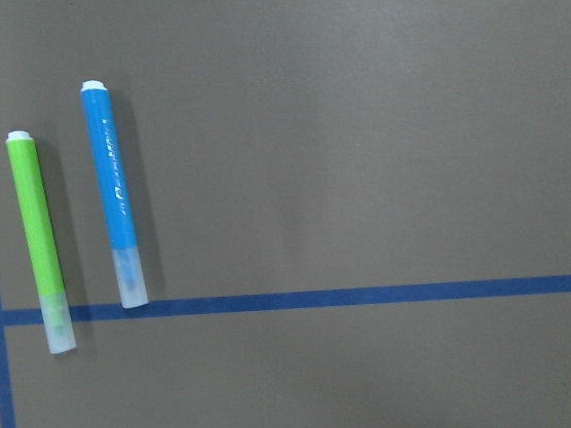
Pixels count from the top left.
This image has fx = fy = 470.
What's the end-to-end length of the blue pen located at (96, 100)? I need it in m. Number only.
0.133
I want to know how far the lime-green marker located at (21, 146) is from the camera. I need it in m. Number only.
0.275
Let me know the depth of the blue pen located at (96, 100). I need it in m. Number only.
0.268
